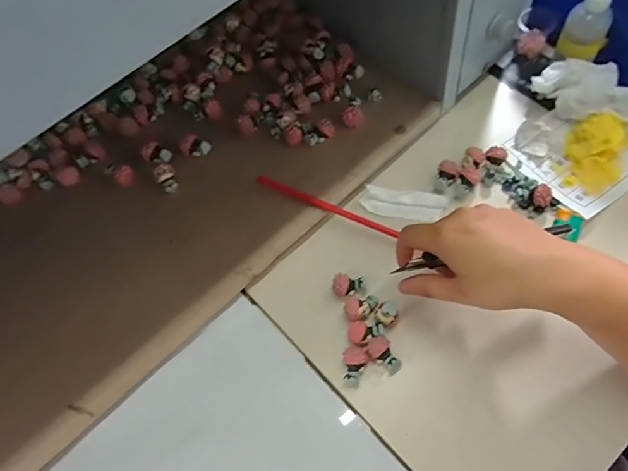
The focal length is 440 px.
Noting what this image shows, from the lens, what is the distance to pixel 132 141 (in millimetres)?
473

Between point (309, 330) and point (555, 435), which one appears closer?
point (555, 435)

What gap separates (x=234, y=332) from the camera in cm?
37.7

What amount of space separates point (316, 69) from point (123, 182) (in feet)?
0.732

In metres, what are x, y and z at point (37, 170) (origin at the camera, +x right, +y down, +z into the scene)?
(-0.268, -0.060, 0.461)

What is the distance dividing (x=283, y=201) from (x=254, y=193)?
3.1 centimetres

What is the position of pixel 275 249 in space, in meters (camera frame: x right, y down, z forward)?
(-0.034, 0.015, 0.399)

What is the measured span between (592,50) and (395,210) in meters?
0.238

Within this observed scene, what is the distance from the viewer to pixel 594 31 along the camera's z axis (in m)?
0.403

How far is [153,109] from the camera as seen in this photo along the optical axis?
0.487m

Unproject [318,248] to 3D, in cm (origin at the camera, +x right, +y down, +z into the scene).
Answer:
(0.5, 1.4, 39.6)

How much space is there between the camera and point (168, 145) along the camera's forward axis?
46.4cm

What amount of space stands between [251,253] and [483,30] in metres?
0.287

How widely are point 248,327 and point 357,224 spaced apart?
0.133 m

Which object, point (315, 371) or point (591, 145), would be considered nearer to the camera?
point (315, 371)

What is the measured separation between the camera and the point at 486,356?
338 mm

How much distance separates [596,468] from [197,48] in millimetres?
544

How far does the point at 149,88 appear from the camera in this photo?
1.631ft

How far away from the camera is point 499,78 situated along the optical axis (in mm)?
478

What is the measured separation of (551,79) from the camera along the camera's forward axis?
41.1 cm

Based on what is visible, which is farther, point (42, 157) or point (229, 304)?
point (42, 157)

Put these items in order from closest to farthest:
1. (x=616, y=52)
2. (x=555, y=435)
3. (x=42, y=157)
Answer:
(x=555, y=435), (x=616, y=52), (x=42, y=157)

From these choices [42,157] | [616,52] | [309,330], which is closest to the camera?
[309,330]
